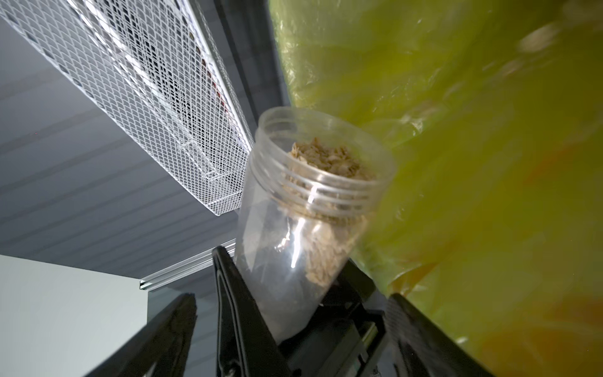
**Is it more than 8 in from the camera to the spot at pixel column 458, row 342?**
no

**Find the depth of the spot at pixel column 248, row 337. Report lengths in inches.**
4

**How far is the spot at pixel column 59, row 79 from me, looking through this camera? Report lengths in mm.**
260

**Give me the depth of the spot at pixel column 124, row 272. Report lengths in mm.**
702

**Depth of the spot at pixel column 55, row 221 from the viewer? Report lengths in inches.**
17

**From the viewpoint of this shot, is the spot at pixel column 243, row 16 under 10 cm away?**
no

